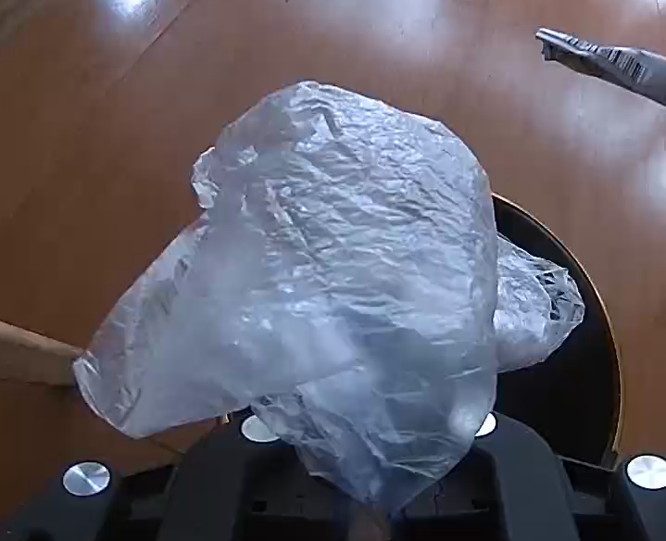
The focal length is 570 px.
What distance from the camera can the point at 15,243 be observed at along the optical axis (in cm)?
53.7

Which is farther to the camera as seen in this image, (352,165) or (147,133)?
(147,133)

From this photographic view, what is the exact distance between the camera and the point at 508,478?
73 mm

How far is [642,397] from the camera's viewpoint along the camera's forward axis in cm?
60.2

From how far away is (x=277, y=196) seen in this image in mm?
95

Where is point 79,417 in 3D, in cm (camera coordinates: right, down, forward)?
(-23.4, 14.4, 48.1)

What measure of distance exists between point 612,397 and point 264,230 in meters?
0.30

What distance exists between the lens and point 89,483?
0.07m

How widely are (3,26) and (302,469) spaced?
132 mm

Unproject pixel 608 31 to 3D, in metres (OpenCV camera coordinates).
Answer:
(0.532, -0.444, 0.929)

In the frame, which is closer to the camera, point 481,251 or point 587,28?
point 481,251

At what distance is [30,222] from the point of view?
0.55m

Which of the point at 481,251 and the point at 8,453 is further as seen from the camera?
the point at 8,453

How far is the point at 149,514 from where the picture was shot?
0.246 ft

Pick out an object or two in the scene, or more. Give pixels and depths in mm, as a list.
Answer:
- plastic bag [338,278]: 86 mm

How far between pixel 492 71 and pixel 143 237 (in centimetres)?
55.7

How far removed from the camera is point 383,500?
77 millimetres

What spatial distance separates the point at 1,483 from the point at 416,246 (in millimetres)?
516
